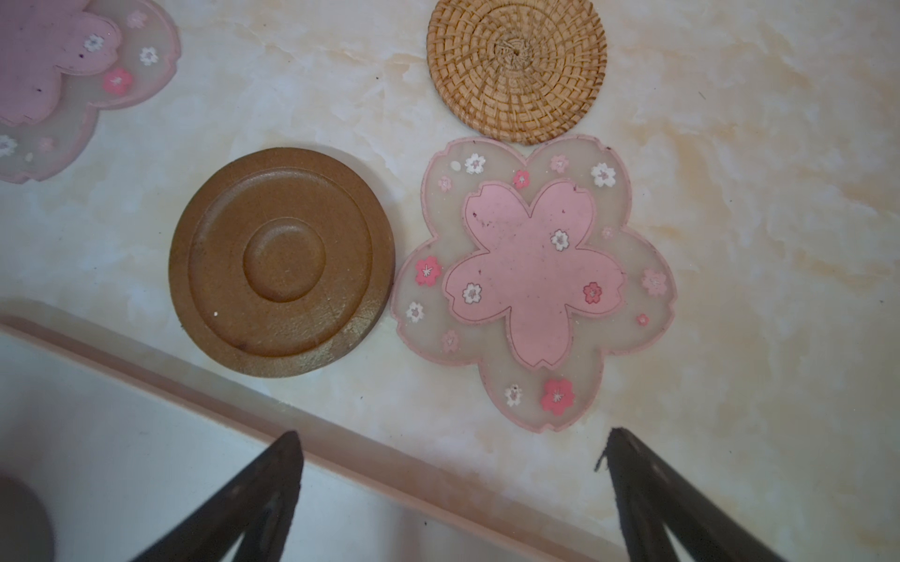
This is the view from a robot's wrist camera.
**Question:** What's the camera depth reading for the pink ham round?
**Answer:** There isn't a pink ham round in this view.

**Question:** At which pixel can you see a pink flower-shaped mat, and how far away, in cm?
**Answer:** (533,276), 17.4 cm

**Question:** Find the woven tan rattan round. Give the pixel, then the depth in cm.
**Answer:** (516,69), 18.8 cm

